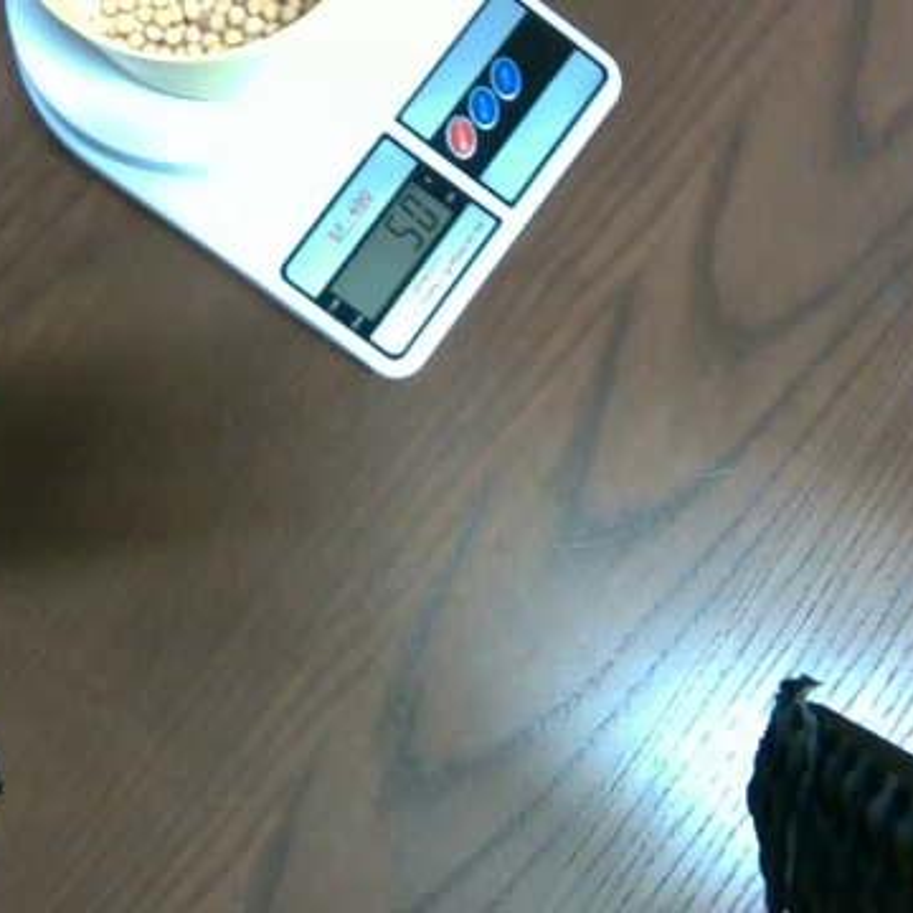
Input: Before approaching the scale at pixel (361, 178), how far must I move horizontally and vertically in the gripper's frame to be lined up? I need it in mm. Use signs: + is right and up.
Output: [-6, 30]
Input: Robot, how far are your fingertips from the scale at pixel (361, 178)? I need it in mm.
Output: 251
